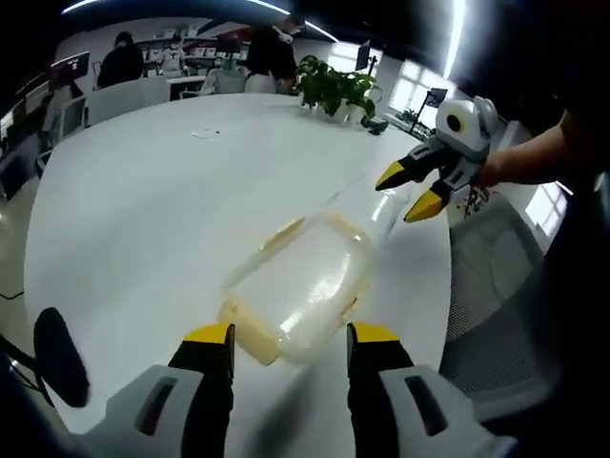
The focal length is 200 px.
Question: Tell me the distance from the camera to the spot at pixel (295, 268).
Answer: 21.0 centimetres.

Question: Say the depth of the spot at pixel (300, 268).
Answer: 21.2 centimetres.

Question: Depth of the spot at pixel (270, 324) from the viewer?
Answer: 16.0 centimetres.

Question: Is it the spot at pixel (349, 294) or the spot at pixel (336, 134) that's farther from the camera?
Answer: The spot at pixel (336, 134).

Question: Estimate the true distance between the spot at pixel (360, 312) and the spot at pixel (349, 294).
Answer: 2.3 centimetres.

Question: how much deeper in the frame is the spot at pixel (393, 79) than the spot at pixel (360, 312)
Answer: 377.1 centimetres.

